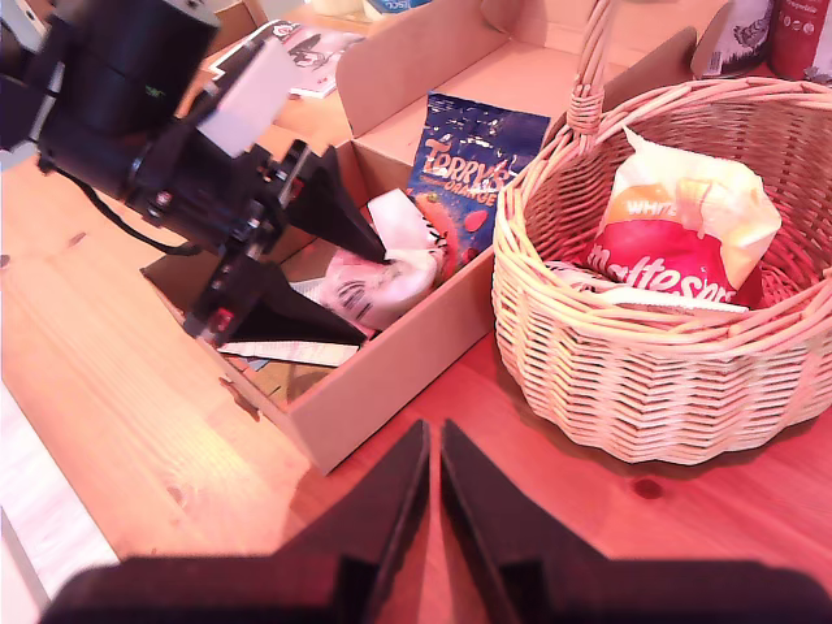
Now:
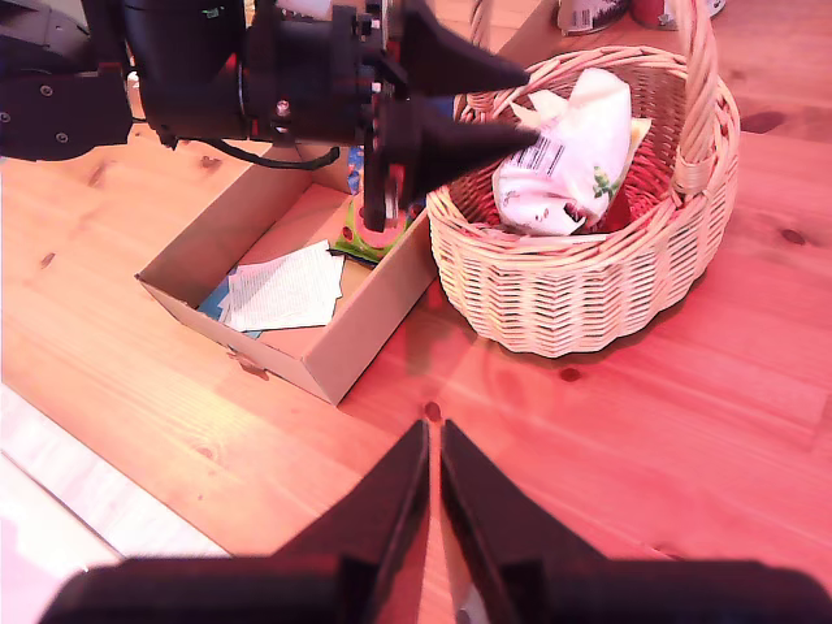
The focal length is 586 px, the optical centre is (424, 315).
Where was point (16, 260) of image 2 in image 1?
[46, 234]
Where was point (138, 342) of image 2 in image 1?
[140, 345]
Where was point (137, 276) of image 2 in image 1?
[142, 271]
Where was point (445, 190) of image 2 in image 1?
[520, 218]
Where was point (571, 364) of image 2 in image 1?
[651, 475]
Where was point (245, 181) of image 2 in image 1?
hidden
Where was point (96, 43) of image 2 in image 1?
moved
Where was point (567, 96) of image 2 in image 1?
[692, 134]
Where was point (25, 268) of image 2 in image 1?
[52, 244]
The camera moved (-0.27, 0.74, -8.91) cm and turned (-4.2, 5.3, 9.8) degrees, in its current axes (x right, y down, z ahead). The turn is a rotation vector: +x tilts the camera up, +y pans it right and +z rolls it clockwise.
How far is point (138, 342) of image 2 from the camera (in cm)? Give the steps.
Same point in image 1: (140, 345)
Lens distortion: small
Without the rotation = (140, 345) rotated by (4.2, -5.3, -9.8) degrees = (78, 358)
Parallax in x = 78 - 138 = -60 px
Pixels from centre = 78 - 424 = -346 px
Depth = (focal length * move right - pixels from centre * move ahead) / parallax = (586 * (-0.27) - (-346) * (-8.91)) / (-60) = (-158.22 - 3082.86) / (-60) = -3241.08 / (-60) = 54.0 cm
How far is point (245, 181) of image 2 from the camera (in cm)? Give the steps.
Same point in image 1: hidden, so can't triangulate
Estimated depth ~ 53.0 cm
